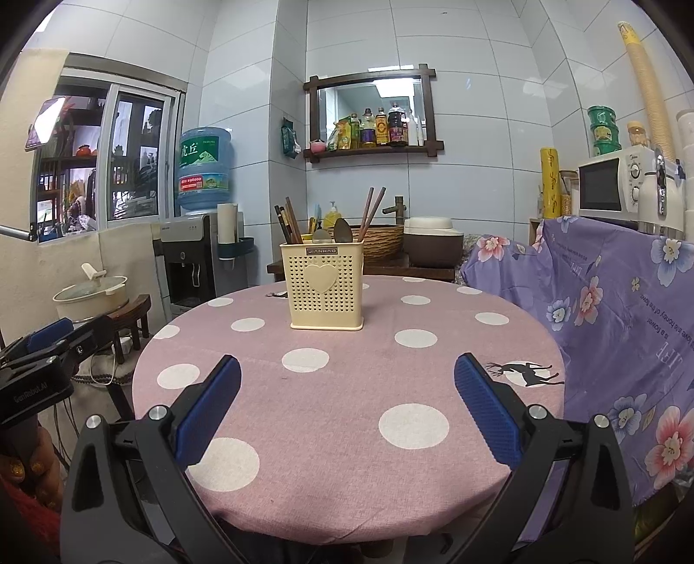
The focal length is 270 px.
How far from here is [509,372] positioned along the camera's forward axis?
0.298 m

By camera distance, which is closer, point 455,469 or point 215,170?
point 455,469

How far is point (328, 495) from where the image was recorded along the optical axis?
0.156 m

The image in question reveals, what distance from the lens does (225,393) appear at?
9.2 cm

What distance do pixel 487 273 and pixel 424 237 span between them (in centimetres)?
26.4

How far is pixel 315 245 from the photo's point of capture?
0.436 metres

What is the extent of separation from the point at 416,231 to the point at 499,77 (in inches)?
46.19

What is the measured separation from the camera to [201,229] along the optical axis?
3.112 feet

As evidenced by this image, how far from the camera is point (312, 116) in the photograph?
135.8 cm

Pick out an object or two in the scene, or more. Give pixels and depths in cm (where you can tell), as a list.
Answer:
- brown pot (434, 247): 91.7 cm
- purple floral cloth (607, 313)

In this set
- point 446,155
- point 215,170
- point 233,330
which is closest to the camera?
point 233,330

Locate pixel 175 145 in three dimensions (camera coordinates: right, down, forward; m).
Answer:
(-0.900, -0.707, 1.050)

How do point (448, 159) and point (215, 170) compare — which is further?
point (448, 159)

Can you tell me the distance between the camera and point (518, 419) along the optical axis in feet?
0.203

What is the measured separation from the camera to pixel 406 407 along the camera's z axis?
0.863 feet

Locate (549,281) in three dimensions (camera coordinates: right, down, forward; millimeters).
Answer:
(799, 4, 834)

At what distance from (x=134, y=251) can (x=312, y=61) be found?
151.3 centimetres

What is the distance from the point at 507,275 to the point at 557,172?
2.176 ft
